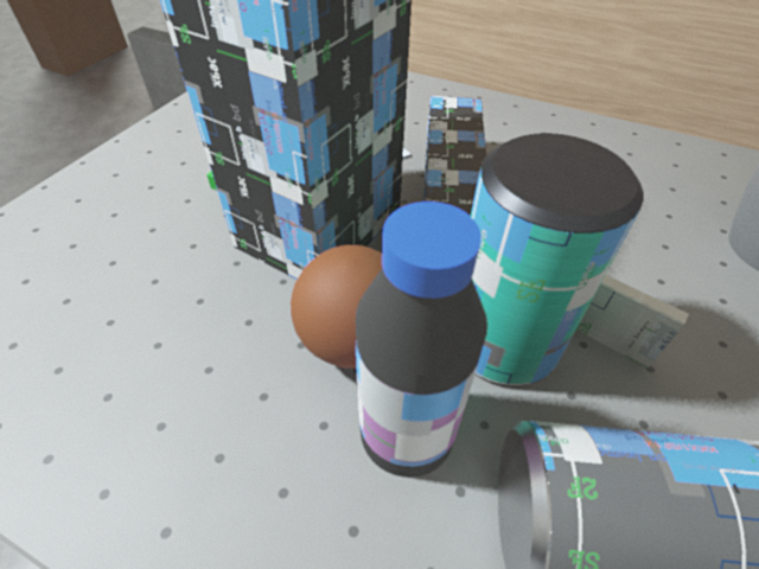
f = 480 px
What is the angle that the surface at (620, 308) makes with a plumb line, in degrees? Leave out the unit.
0

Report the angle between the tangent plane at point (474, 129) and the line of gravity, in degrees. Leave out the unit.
90

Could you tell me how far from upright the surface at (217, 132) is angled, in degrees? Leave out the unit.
0

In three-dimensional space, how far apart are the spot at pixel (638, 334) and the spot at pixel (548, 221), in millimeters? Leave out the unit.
129

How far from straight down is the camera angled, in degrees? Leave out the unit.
42

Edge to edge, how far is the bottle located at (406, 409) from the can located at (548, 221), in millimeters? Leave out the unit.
25

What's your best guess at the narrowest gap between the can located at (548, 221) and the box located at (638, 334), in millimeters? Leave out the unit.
5

